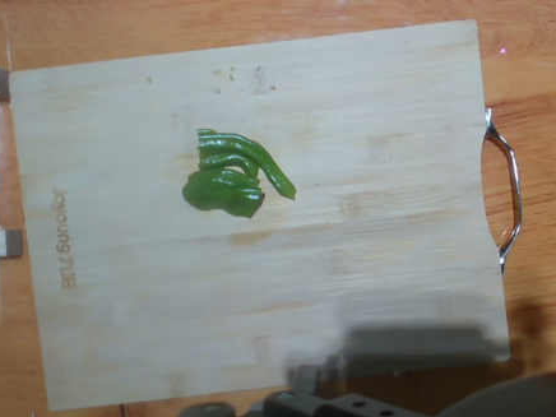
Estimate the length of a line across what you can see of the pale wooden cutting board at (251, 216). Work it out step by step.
Actual size ≈ 32.3 cm
Endpoints: (29, 242), (481, 190)
Apparent size = sqrt((481 - 29)^2 + (242 - 190)^2) = 455 px
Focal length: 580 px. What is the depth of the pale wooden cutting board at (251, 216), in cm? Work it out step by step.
Depth = focal length * actual size / apparent size = 580 * 32.3 / 455 = 41.2 cm
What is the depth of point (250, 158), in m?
0.406
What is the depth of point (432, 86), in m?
0.408
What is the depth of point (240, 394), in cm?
41.7
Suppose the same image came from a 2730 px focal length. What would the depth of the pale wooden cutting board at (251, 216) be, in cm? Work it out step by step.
Depth = focal length * actual size / apparent size = 2730 * 32.3 / 455 = 193.8 cm
